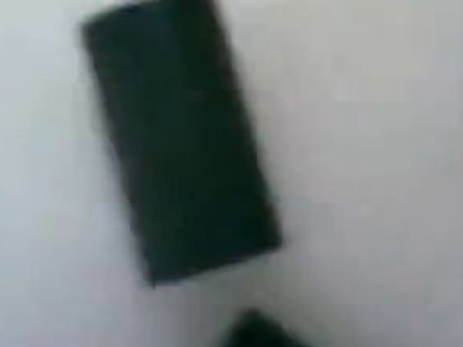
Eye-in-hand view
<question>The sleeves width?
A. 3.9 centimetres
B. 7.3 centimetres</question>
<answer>A</answer>
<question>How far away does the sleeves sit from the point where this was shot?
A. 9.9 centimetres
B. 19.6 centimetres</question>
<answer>B</answer>
